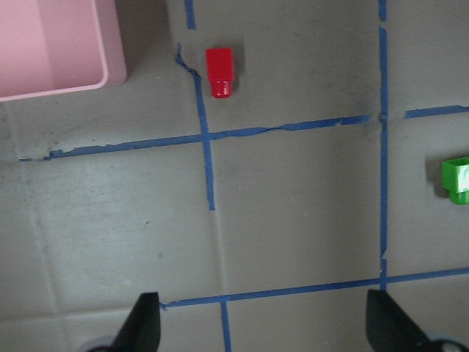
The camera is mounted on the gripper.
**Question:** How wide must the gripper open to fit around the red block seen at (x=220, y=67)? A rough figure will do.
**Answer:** 3 cm

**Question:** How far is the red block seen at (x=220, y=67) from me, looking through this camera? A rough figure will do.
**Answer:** 41 cm

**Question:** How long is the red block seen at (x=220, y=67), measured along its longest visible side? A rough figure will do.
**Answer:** 6 cm

